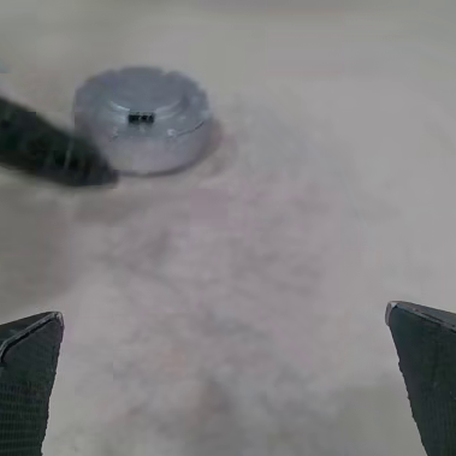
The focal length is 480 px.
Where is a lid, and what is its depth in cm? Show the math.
Position in the image: (140, 98)
Opposite edges: (73, 120), (214, 120)
Span in the image = 214 - 73 = 141 px
Physical span: about 9.5 cm
Distance = focal length * physical span / span in the image = 480 * 9.5 / 141 = 32.3 cm
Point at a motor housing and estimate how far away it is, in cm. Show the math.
Position in the image: (144, 146)
Opposite edges: (75, 120), (214, 120)
Span in the image = 214 - 75 = 139 px
Physical span: about 9.4 cm
Distance = focal length * physical span / span in the image = 480 * 9.4 / 139 = 32.5 cm
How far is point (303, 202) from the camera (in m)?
0.295
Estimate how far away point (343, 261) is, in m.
0.261
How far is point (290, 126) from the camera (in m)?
0.353
